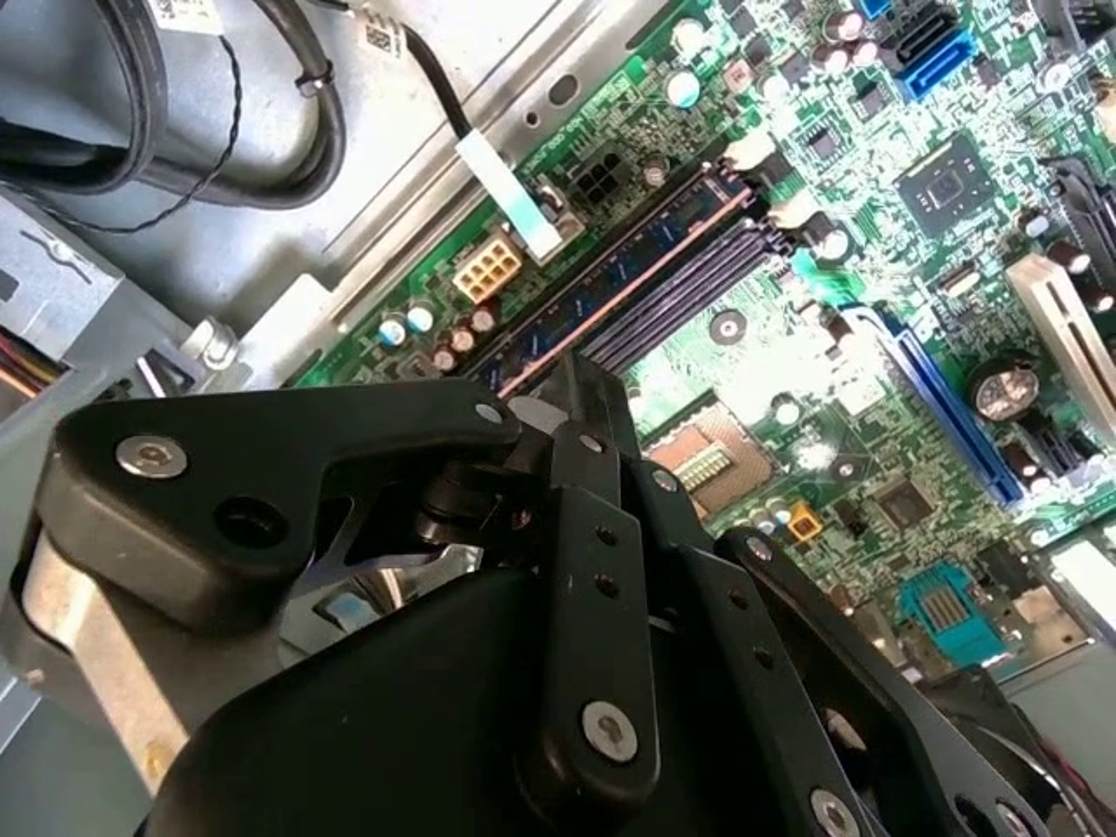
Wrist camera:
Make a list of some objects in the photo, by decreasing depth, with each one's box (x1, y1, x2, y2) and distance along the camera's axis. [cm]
- black cable: [0, 0, 347, 209]; 20.1 cm
- green motherboard: [298, 0, 1116, 602]; 19.8 cm
- black cable: [309, 0, 473, 140]; 17.7 cm
- black cable: [0, 0, 167, 195]; 15.4 cm

